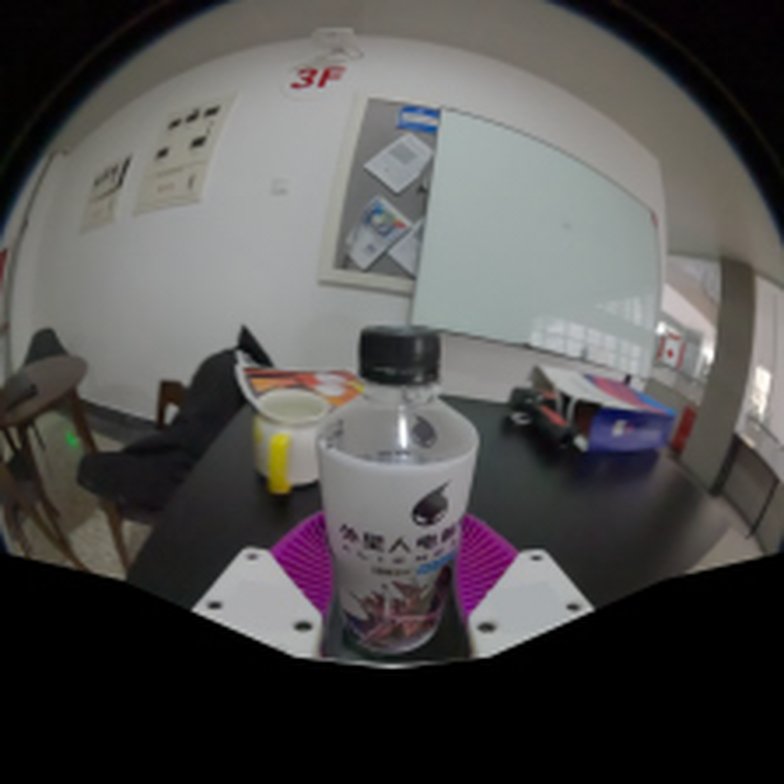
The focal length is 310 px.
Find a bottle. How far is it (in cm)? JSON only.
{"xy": [397, 463], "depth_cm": 8.8}
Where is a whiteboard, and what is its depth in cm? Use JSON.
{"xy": [523, 243], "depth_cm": 90.6}
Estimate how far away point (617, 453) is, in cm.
54.7
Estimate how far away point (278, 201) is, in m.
1.143
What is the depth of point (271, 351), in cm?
138.3
